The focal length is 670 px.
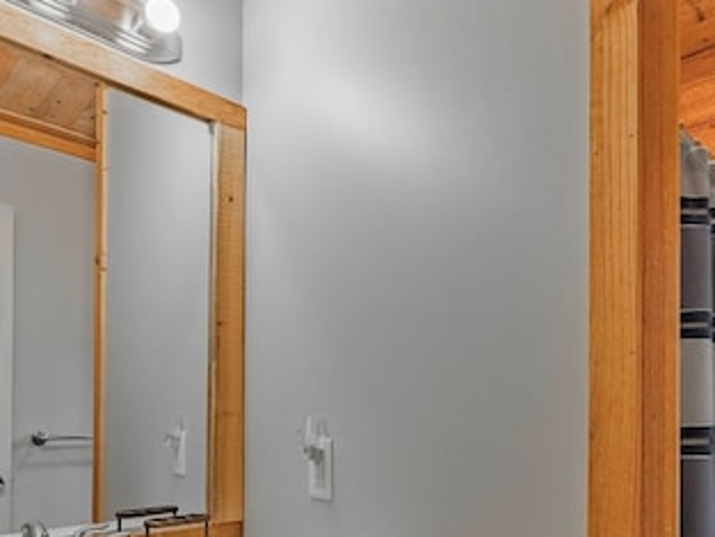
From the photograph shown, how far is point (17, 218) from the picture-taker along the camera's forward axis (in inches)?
61.2

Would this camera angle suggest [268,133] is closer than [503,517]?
No

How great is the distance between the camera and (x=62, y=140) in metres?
1.63

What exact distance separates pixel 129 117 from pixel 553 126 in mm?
1043

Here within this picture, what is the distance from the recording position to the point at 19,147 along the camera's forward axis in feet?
5.19

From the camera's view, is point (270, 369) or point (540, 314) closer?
point (540, 314)

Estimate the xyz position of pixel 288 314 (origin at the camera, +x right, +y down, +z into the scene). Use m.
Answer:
(-0.15, 0.11, 1.59)

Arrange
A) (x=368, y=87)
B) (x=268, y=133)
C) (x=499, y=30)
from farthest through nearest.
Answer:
(x=268, y=133) > (x=368, y=87) > (x=499, y=30)

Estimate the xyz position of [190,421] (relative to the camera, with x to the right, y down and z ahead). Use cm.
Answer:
(-40, 38, 167)

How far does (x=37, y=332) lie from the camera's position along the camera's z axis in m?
1.53

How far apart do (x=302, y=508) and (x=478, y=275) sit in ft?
2.28

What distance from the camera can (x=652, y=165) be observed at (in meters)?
0.98

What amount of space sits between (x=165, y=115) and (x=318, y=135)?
0.41 metres

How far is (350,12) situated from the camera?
154 cm

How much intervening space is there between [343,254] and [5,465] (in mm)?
819

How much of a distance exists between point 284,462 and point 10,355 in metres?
0.61

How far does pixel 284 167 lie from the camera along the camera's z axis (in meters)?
1.67

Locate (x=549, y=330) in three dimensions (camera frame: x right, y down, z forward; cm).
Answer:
(31, 10, 104)

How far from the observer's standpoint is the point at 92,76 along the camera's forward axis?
1.63m

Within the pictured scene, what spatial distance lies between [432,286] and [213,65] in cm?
92

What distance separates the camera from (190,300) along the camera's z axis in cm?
172

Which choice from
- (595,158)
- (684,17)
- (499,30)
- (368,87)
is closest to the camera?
(595,158)

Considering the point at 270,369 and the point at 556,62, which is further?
the point at 270,369
